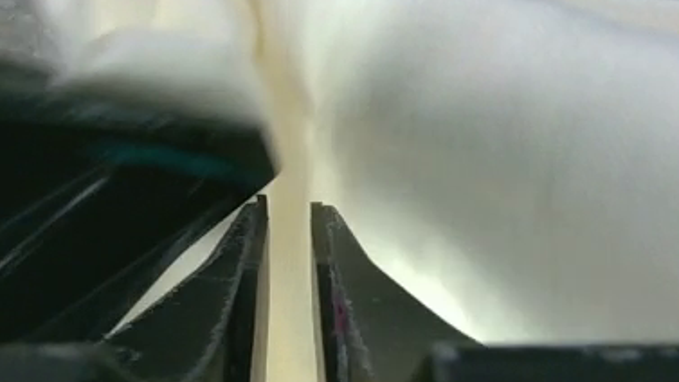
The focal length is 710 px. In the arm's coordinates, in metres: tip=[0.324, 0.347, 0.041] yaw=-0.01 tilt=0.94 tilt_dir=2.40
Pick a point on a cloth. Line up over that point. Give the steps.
Cloth: pixel (568, 161)
Where the gripper would land: (290, 221)
Gap right in the picture ≈ 0.054 m
Gap up in the picture ≈ 0.024 m
Picture right, in the arm's axes = (cos(yaw), sin(yaw)) = (cos(-0.01), sin(-0.01)) = (1.000, -0.010)
Picture up, in the arm's axes = (-sin(yaw), cos(yaw)) = (0.010, 1.000)
Move = gap right × picture right + gap up × picture up = 0.054 × (1.000, -0.010) + 0.024 × (0.010, 1.000) = (0.054, 0.023) m
Goal = tip + move = (0.324, 0.347) + (0.054, 0.023) = (0.378, 0.370) m
Length of the move = √(0.054² + 0.023²) = 0.059 m
Lined up before the move (within 0.02 m)? 0.059 ≥ 0.02, so no
